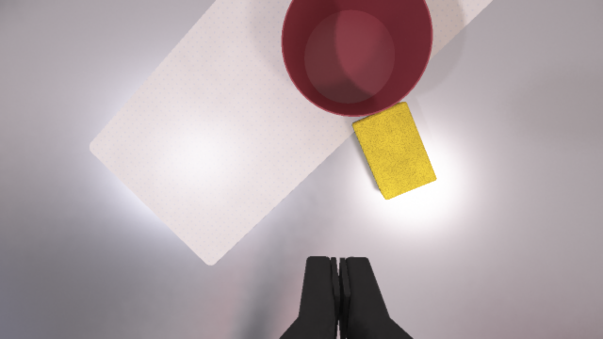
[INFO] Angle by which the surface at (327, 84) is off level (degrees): 0°
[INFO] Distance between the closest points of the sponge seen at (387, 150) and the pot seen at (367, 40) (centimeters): 1.1 centimetres
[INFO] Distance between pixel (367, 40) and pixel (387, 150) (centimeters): 13.8 centimetres
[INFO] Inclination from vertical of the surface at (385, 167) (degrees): 90°
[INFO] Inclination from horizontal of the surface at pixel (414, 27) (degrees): 83°
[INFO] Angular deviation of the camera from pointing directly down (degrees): 10°
